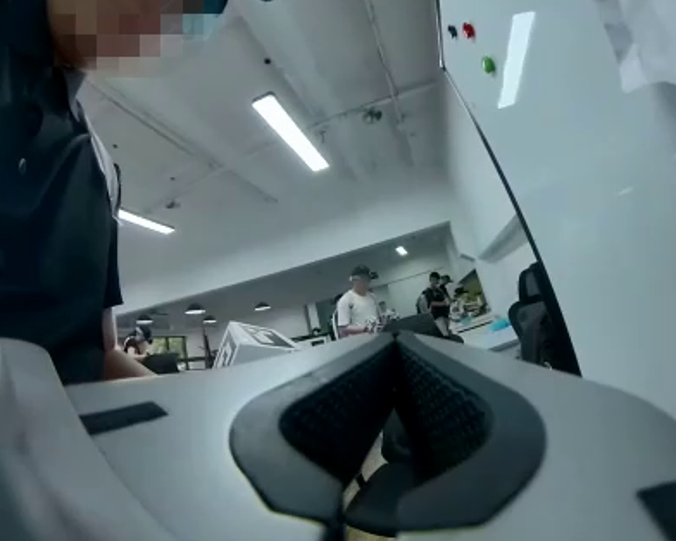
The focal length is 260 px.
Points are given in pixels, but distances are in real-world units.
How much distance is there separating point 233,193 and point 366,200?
1.948m

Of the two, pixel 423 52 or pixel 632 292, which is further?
pixel 423 52

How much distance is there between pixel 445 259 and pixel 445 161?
1.438 m

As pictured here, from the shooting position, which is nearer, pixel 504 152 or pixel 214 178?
pixel 504 152

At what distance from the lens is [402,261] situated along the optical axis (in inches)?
151.34

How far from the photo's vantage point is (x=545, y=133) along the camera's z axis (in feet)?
0.745

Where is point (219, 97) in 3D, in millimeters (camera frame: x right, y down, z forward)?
(-1217, -1557, 2143)

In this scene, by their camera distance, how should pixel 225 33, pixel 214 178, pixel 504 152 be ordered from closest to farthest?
pixel 504 152, pixel 225 33, pixel 214 178

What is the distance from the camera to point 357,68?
189.1cm

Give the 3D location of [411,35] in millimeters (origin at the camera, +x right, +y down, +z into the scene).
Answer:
(491, -1844, 1482)

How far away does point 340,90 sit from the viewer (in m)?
2.135

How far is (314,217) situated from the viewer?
145.28 inches

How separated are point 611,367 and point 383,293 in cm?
366.6

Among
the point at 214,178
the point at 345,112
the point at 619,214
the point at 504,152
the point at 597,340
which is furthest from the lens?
the point at 214,178

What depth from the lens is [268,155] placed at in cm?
299.2

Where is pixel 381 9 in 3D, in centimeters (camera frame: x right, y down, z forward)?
(20.8, -184.7, 128.3)

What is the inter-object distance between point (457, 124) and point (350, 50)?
1155 millimetres

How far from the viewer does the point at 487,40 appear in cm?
25.3

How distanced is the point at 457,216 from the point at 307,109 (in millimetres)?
2180

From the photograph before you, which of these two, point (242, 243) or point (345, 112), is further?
point (242, 243)

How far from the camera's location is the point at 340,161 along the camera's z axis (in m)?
3.164

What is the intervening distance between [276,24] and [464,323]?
345.1 centimetres

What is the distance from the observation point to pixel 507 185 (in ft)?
1.426
